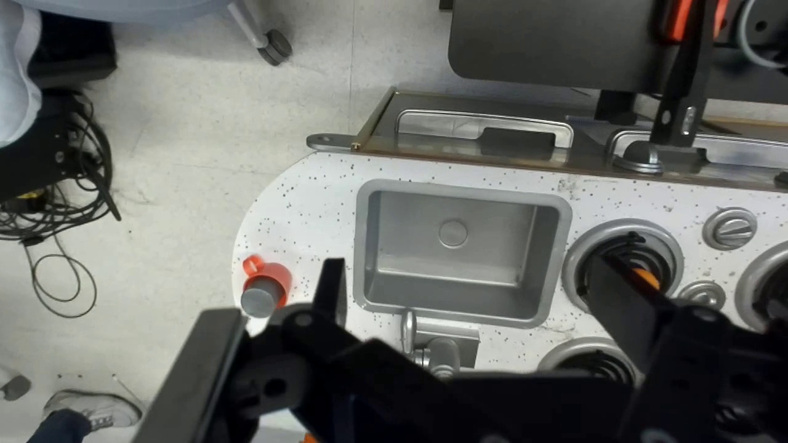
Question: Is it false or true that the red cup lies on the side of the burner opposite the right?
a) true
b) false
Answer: a)

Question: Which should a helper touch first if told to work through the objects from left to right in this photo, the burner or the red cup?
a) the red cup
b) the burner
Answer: a)

